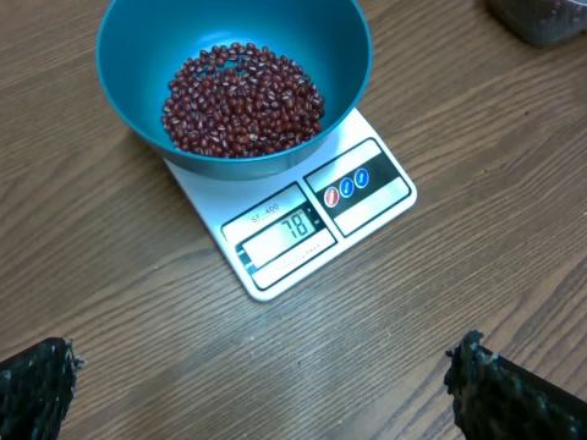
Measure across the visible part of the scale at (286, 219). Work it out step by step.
Physical size ≈ 15.2 cm
Edge pixels: (212, 236), (375, 131)
Apparent size = √((375 - 212)² + (236 - 131)²) = 194 px
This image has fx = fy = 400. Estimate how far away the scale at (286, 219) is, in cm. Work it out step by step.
Distance from the camera = focal length × physical size / apparent size = 400 × 15.2 / 194 = 31.3 cm
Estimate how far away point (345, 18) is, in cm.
26.4
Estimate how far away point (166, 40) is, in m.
0.29
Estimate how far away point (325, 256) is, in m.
0.29
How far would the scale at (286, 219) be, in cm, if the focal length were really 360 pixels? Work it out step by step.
Distance from the camera = focal length × physical size / apparent size = 360 × 15.2 / 194 = 28.2 cm
